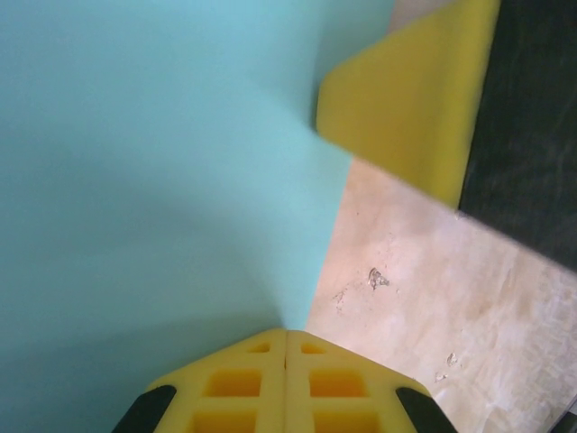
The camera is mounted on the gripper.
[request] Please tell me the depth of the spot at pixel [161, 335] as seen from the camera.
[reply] 0.073 meters
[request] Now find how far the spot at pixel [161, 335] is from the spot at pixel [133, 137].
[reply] 0.040 meters
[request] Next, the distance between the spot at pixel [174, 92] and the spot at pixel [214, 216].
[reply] 0.025 meters
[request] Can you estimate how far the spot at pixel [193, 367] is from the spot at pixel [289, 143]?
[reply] 0.053 meters
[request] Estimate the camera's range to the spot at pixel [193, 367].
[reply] 0.071 meters
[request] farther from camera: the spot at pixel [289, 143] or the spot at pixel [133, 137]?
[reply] The spot at pixel [289, 143]
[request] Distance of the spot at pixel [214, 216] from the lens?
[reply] 0.075 meters
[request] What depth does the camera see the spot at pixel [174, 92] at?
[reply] 0.065 meters
